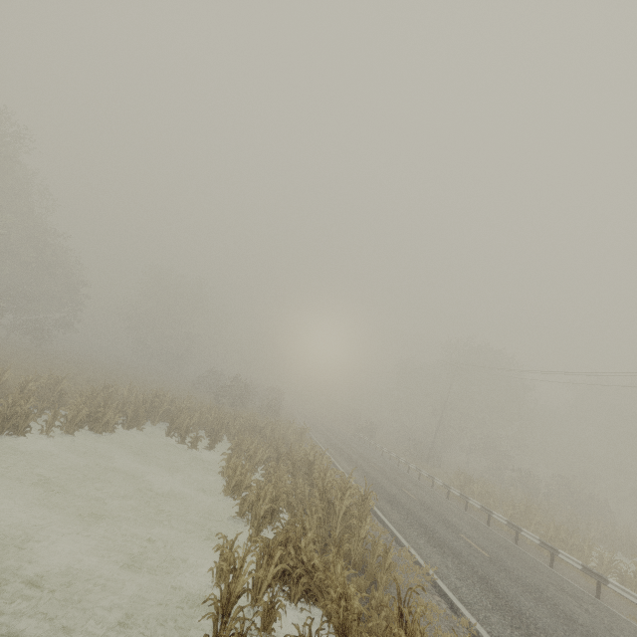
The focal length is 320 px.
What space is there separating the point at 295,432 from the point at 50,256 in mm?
27987

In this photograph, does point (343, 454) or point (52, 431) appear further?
point (343, 454)

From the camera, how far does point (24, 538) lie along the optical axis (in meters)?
7.63

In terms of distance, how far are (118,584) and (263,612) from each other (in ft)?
11.4

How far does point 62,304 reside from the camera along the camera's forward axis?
35.0m

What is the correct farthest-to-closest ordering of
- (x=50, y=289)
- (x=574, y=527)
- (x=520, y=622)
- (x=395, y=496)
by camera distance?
(x=50, y=289) → (x=574, y=527) → (x=395, y=496) → (x=520, y=622)

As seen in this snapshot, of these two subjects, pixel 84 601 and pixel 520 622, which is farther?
pixel 520 622

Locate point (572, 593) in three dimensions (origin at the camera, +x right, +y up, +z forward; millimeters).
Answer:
(9026, -9768, 11305)

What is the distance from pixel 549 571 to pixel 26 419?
2155 cm

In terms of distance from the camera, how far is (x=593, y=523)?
74.4 ft

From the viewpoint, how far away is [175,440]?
18656 millimetres

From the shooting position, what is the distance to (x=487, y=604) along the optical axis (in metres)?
8.82

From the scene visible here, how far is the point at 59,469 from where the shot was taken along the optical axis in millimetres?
11594

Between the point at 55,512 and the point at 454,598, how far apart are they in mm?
11405

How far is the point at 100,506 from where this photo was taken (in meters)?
9.99

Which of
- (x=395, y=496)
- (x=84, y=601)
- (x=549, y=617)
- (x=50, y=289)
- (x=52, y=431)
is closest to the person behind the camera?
(x=84, y=601)

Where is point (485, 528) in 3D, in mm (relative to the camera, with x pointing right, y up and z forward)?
(8719, -10957, 16656)

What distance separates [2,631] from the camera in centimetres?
536

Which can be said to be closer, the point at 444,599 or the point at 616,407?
the point at 444,599

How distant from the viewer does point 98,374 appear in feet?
95.9
